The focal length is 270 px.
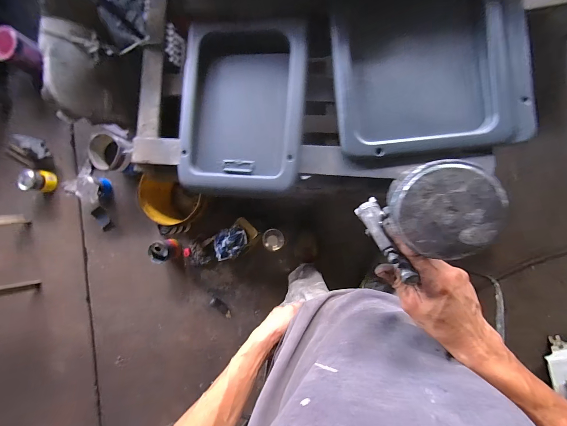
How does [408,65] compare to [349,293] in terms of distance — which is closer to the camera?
[349,293]

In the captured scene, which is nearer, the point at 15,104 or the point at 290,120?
the point at 290,120

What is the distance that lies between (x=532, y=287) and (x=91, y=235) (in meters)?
2.049

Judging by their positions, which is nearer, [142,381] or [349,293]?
[349,293]

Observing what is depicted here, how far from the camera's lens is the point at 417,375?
255mm

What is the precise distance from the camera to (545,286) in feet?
3.634

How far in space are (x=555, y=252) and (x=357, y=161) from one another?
3.747ft

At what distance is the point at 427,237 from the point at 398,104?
492 millimetres

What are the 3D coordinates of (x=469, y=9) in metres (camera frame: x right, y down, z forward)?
(0.396, -0.432, 0.567)

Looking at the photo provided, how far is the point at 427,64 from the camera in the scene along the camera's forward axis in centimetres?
59.7

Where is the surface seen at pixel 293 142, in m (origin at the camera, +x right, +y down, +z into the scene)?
(0.022, -0.158, 0.599)

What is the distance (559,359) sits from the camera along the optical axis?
3.392 ft

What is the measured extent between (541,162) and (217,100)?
135.2 centimetres

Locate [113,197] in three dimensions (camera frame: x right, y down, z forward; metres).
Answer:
(-0.902, -0.080, 1.415)

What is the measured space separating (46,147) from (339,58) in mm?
1573

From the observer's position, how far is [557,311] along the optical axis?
1.092m

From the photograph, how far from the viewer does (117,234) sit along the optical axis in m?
1.446

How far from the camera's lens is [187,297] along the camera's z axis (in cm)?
134.1

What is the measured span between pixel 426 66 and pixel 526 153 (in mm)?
904

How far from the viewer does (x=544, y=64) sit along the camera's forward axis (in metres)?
1.068

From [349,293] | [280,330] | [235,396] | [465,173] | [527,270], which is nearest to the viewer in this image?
[465,173]

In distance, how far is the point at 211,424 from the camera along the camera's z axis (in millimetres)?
337

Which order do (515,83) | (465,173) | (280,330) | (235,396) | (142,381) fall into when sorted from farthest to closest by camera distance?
1. (142,381)
2. (515,83)
3. (280,330)
4. (235,396)
5. (465,173)
